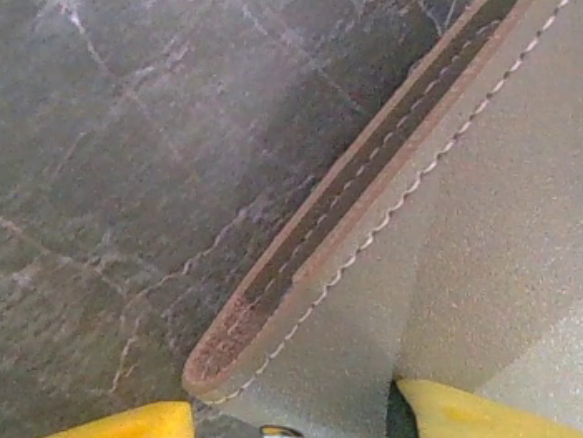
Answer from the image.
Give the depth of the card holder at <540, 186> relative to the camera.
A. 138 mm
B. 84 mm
B. 84 mm
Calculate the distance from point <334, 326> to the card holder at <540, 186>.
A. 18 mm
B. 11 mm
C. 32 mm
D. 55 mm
C. 32 mm
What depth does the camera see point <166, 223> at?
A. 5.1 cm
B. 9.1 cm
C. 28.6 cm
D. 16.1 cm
B. 9.1 cm
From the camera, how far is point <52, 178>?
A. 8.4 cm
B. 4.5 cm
A. 8.4 cm
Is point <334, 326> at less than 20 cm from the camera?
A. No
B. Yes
B. Yes
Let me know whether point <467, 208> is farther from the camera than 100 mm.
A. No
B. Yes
A. No
